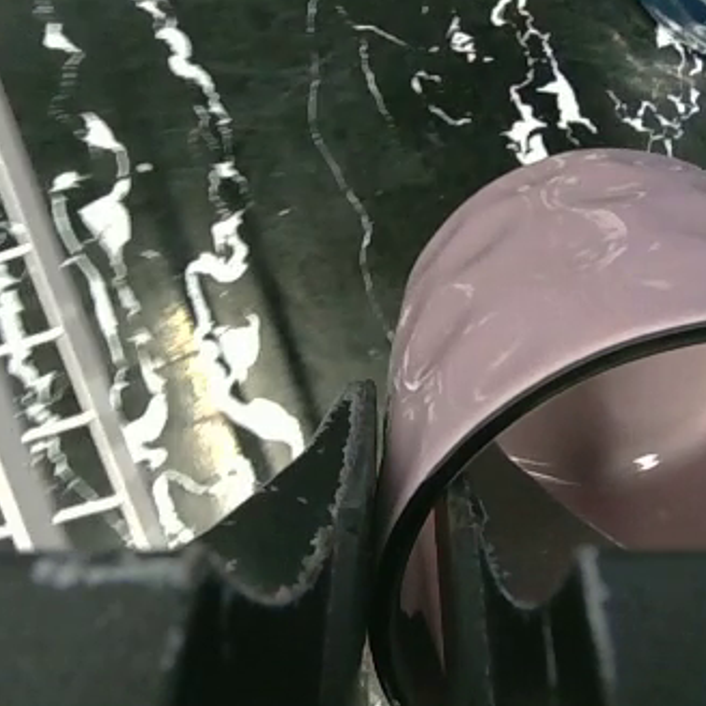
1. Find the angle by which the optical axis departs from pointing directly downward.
around 14°
